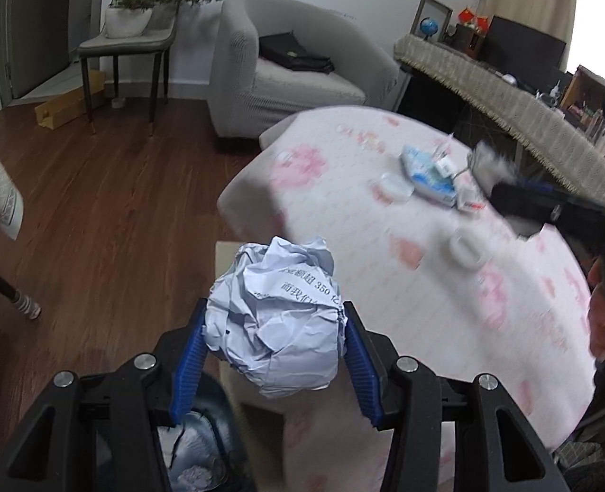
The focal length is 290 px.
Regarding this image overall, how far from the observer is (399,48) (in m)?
1.381

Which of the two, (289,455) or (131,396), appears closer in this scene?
(131,396)

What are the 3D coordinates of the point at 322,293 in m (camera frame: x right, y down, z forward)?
(0.007, 0.017, 0.103)

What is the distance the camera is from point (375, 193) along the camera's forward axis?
0.240 metres

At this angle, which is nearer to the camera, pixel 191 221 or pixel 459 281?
pixel 459 281

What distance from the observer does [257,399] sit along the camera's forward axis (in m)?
0.262

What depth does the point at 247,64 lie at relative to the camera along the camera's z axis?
0.804 m

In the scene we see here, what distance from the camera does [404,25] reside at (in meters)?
1.289

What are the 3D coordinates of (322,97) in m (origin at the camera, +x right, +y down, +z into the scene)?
(0.083, -0.549, 0.982)

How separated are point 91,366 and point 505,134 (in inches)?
75.43

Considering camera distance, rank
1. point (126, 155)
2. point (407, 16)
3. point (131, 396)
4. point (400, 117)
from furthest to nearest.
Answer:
point (407, 16) → point (126, 155) → point (400, 117) → point (131, 396)

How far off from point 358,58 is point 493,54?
0.960 metres

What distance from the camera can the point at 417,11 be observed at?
47.62 inches

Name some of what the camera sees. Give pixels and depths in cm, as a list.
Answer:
- paper ball (273, 320): 9.4 cm
- dark bin (202, 464): 41.8 cm

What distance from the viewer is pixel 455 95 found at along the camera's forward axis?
4.543 feet

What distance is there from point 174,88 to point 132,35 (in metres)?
0.509

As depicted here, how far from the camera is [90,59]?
1061 millimetres

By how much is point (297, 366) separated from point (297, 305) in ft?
0.069
